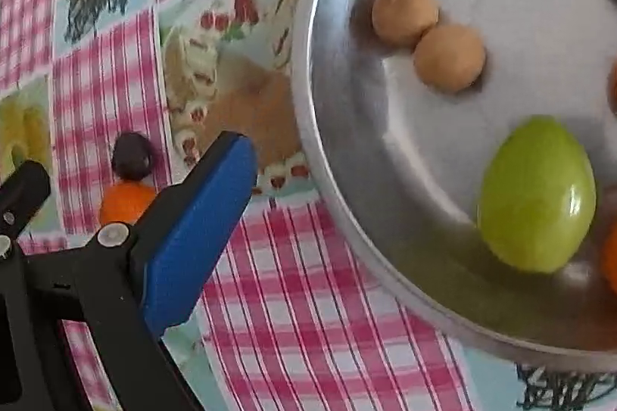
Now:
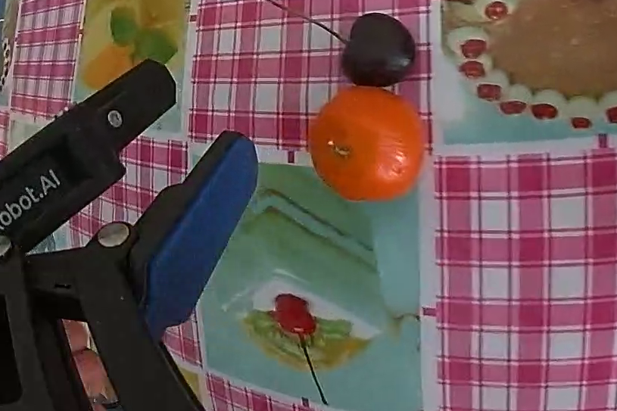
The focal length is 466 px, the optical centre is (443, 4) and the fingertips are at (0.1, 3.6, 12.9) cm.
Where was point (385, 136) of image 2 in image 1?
[128, 213]
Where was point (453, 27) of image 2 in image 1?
[176, 131]
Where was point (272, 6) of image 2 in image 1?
[88, 132]
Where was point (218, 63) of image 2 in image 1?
[69, 178]
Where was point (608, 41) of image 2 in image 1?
[266, 124]
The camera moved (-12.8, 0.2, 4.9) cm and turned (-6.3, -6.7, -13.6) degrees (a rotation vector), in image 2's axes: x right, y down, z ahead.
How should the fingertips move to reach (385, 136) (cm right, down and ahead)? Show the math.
Match in image 1: (128, 213)
Lens distortion: too large to triangulate
Depth by eye ≈ 14.3 cm
Right of the camera ≈ -1.9 cm
Down from the camera ≈ 4.2 cm
Offset = (right, down, depth) - fingertips = (-1.9, 4.2, 14.3) - (0.1, 3.6, 12.9) = (-2.0, 0.6, 1.4) cm
Between the fingers? maybe
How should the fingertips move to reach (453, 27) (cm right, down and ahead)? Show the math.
Match in image 1: (176, 131)
Lens distortion: too large to triangulate
Depth by eye ≈ 18.0 cm
Right of the camera = (x - centre x) * depth / focal length = (453 - 443) * 18.0 / 466 = 0.4 cm
Down from the camera = (y - centre y) * depth / focal length = (27 - 4) * 18.0 / 466 = 0.9 cm
Offset = (right, down, depth) - fingertips = (0.4, 0.9, 18.0) - (0.1, 3.6, 12.9) = (0.3, -2.7, 5.1) cm
Between the fingers? no
